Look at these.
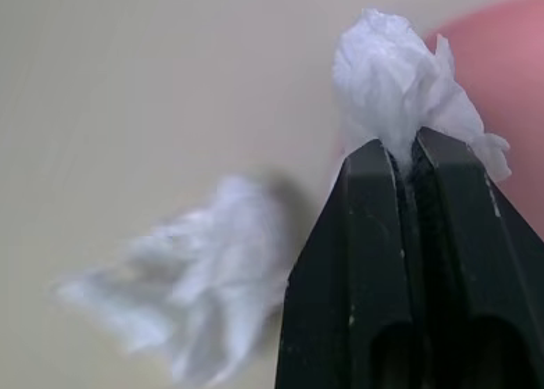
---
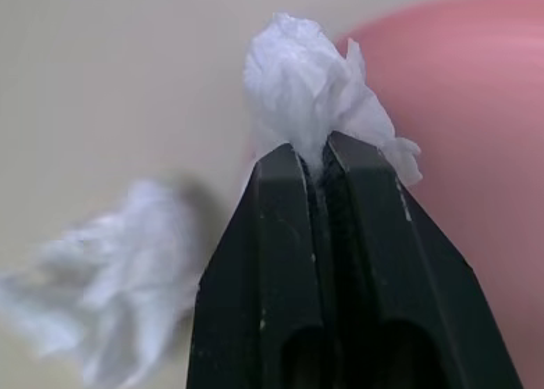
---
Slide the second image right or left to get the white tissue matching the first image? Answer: right
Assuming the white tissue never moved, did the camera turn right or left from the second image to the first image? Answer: left
